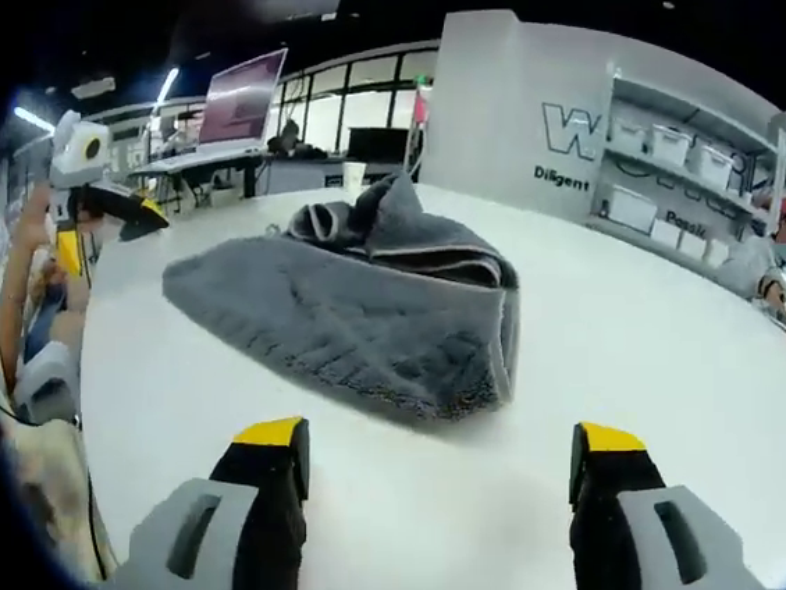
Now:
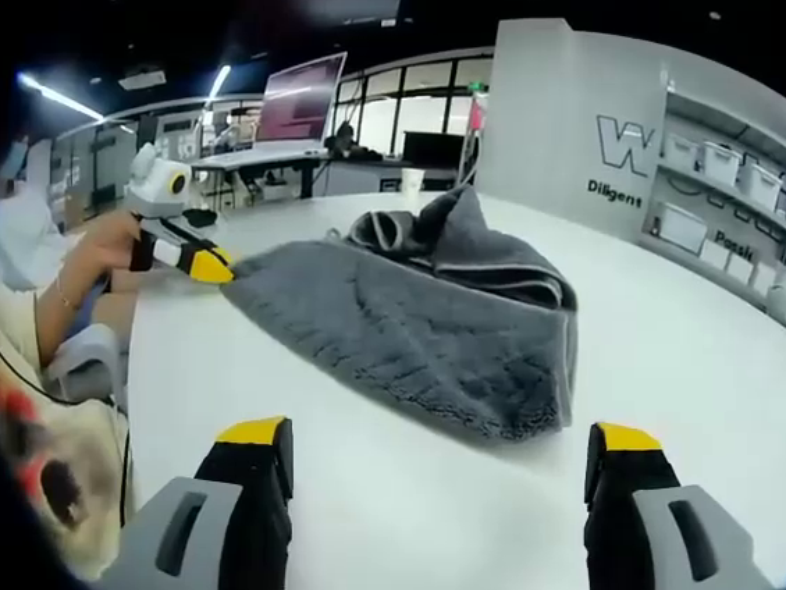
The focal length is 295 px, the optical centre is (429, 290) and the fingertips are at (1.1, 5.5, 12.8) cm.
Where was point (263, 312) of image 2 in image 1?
[201, 308]
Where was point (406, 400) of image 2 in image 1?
[337, 384]
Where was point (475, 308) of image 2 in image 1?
[408, 290]
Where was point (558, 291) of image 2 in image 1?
[496, 269]
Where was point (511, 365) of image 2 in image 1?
[444, 343]
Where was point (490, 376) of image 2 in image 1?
[423, 355]
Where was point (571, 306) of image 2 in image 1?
[511, 284]
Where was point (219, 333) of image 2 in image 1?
[159, 332]
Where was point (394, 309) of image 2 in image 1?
[324, 296]
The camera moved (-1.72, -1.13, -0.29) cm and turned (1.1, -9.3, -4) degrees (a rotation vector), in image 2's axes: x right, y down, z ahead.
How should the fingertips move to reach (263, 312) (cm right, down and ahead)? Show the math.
Same point in image 1: (201, 308)
Lens distortion: too large to triangulate
Estimated depth ~ 22.6 cm
Right of the camera ~ -14.3 cm
Down from the camera ~ 1.9 cm
Offset = (right, down, depth) - fingertips = (-14.3, 1.9, 22.6) - (1.1, 5.5, 12.8) = (-15.4, -3.6, 9.8) cm
Would the fingertips close on that exact spot? no
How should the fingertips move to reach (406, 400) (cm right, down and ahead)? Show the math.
Same point in image 1: (337, 384)
Lens distortion: too large to triangulate
Estimated depth ~ 16.5 cm
Right of the camera ~ -1.3 cm
Down from the camera ~ 6.5 cm
Offset = (right, down, depth) - fingertips = (-1.3, 6.5, 16.5) - (1.1, 5.5, 12.8) = (-2.4, 1.0, 3.7) cm
Would the fingertips close on that exact spot? no
